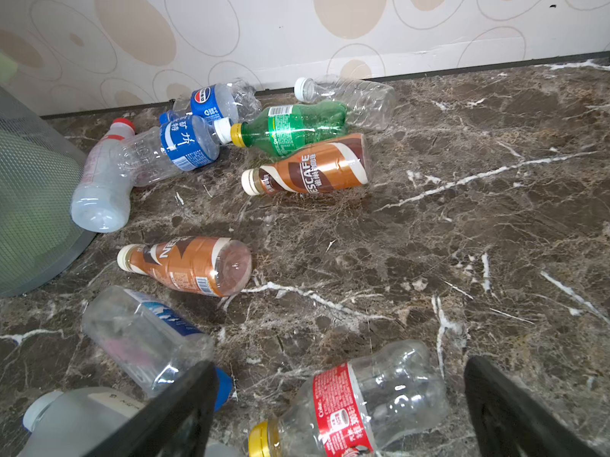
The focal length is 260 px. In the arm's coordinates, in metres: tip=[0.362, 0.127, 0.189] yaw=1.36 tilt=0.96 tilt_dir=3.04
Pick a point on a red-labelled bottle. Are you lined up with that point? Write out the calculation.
Red-labelled bottle: pixel (343, 411)
Where the gripper would land, going straight down: (362, 370)
Error right in the picture: about -0.014 m
Error up in the picture: about -0.025 m
Picture right, in the arm's axes = (cos(yaw), sin(yaw)) = (cos(1.36), sin(1.36)) = (0.209, 0.978)
Picture up, in the arm's axes = (-sin(yaw), cos(yaw)) = (-0.978, 0.209)
Move = error right * picture right + error up * picture up = -0.014 * (0.209, 0.978) + (-0.025) * (-0.978, 0.209) = (0.022, -0.019) m
Target = tip + move = (0.362, 0.127) + (0.022, -0.019) = (0.384, 0.108) m
Length of the move = sqrt(0.022^2 + (-0.019)^2) = 0.029 m
Lined up (within 0.02 m)? 0.029 >= 0.02, so no
